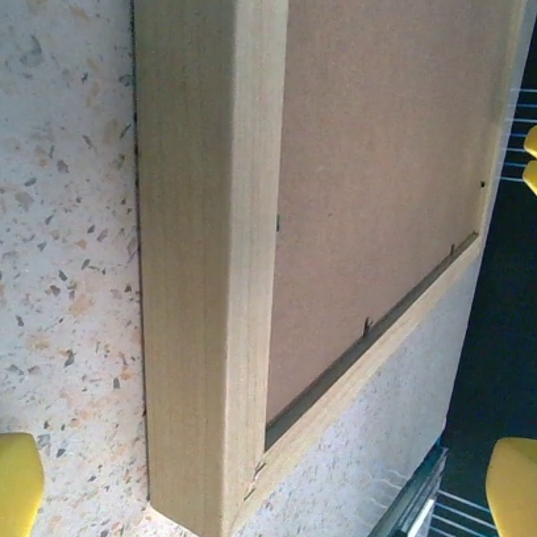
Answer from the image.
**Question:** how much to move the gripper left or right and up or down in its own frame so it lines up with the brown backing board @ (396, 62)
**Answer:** 49 mm to the right, 57 mm up

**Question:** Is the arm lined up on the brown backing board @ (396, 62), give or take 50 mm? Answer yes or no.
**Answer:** no

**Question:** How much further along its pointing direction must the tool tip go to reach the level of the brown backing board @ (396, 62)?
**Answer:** 141 mm

